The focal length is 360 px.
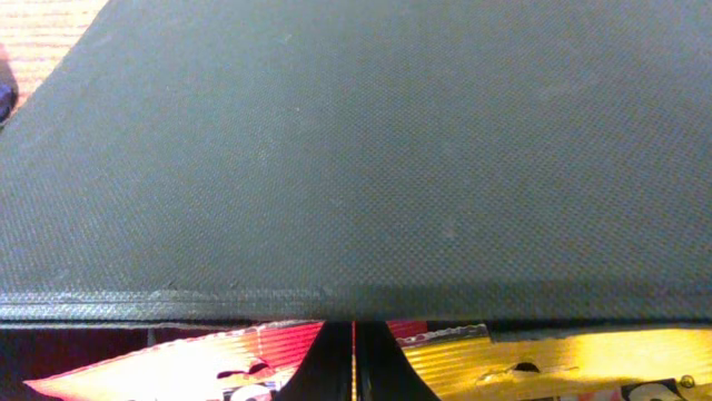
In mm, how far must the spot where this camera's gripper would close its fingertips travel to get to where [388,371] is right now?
33

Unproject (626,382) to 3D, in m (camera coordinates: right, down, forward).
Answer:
(0.082, 0.055, 0.106)

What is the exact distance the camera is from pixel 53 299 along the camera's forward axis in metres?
0.068

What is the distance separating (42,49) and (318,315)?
0.685 ft

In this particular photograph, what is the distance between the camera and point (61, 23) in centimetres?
17.8

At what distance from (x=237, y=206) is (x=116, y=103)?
5.6cm

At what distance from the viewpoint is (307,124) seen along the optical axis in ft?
0.297

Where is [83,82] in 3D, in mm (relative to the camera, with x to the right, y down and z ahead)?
(-80, -35, 107)

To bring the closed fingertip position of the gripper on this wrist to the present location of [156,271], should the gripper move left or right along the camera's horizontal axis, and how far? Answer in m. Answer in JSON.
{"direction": "left", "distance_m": 0.038}

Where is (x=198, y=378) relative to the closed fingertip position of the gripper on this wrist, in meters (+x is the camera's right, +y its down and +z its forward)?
(-0.046, 0.019, 0.014)

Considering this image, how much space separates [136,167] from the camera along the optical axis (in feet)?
0.281

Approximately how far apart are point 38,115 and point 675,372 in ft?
0.642

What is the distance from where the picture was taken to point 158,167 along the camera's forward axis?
0.280 ft

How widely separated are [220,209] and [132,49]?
0.253 ft

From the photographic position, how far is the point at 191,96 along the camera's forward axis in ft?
0.327

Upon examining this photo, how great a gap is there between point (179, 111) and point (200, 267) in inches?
1.93

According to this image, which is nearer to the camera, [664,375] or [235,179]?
[235,179]

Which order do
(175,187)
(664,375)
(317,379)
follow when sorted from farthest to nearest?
1. (664,375)
2. (175,187)
3. (317,379)

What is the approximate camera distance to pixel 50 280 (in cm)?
7.0

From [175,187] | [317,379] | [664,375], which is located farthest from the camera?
[664,375]

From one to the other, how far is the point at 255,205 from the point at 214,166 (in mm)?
16

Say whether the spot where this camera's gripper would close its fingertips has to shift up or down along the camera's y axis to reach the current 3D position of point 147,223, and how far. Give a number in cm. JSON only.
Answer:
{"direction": "up", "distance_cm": 3.0}

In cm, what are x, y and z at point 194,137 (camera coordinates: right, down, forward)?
(-4.0, -1.5, 9.0)

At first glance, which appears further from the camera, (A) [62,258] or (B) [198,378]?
(B) [198,378]

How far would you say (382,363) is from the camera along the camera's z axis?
0.065 metres

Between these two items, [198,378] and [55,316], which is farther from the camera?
[198,378]

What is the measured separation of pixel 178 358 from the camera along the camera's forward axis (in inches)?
4.08
